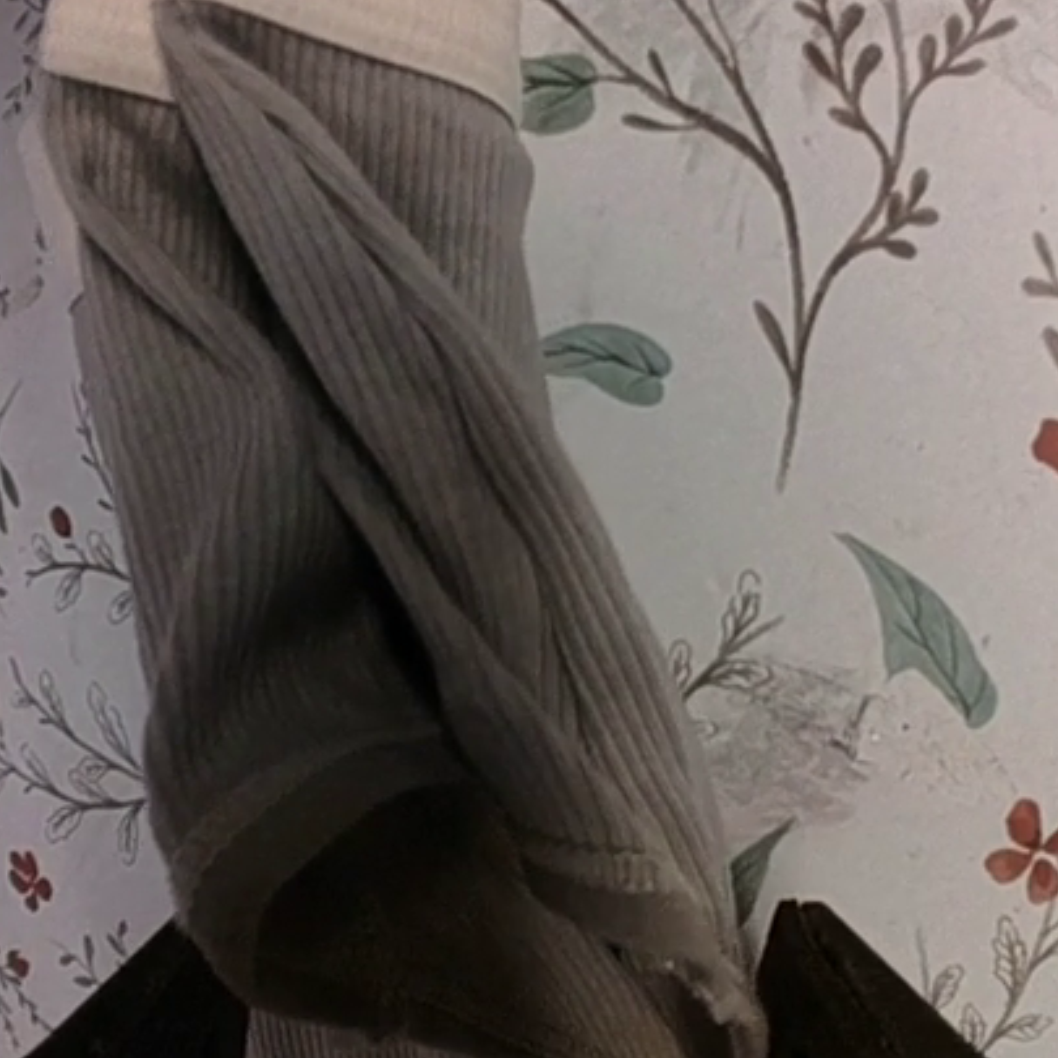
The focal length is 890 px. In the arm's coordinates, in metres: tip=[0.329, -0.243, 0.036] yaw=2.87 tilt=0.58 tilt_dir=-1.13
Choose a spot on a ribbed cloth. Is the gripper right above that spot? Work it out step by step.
Ribbed cloth: at (437, 826)
Spot straight below the gripper: (534, 922)
Error right in the picture ≈ -0.009 m
Error up in the picture ≈ 0.014 m
Picture right, in the arm's axes = (cos(yaw), sin(yaw)) = (cos(2.87), sin(2.87)) = (-0.963, 0.268)
Picture up, in the arm's axes = (-sin(yaw), cos(yaw)) = (-0.268, -0.963)
Move = error right * picture right + error up * picture up = -0.009 * (-0.963, 0.268) + 0.014 * (-0.268, -0.963) = (0.005, -0.016) m
Goal = tip + move = (0.329, -0.243) + (0.005, -0.016) = (0.334, -0.259) m
Length of the move = sqrt(0.005^2 + (-0.016)^2) = 0.017 m
Lined up (within 0.02 m)? 0.017 < 0.02, so yes
